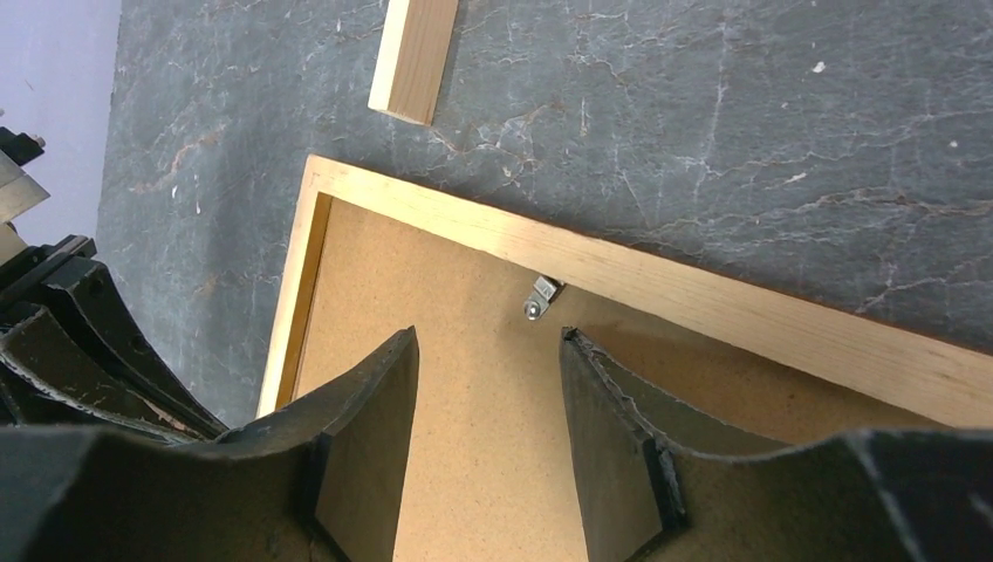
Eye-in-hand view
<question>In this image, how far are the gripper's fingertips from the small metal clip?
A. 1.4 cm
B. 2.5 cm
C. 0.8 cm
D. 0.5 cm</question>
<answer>B</answer>
